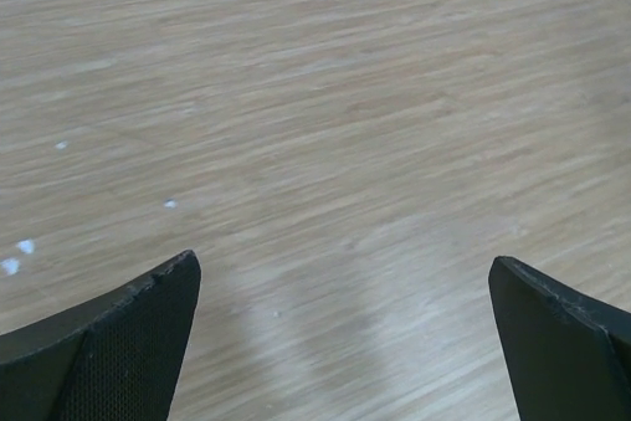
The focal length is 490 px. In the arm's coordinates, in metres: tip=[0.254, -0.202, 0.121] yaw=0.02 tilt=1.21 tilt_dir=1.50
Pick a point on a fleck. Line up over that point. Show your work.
Fleck: pixel (9, 266)
Spot straight below the gripper: (298, 307)
Offset right in the image ≈ -0.134 m
Offset up in the image ≈ 0.014 m
Image right, in the arm's axes = (cos(yaw), sin(yaw)) = (cos(0.02), sin(0.02)) = (1.000, 0.020)
Image up, in the arm's axes = (-sin(yaw), cos(yaw)) = (-0.020, 1.000)
Move = offset right · image right + offset up · image up = -0.134 · (1.000, 0.020) + 0.014 · (-0.020, 1.000) = (-0.134, 0.011) m
Goal = tip + move = (0.254, -0.202) + (-0.134, 0.011) = (0.120, -0.191) m
Distance to move = √((-0.134)² + 0.011²) = 0.134 m
Lined up to begin with (within 0.02 m)? 0.134 ≥ 0.02, so no
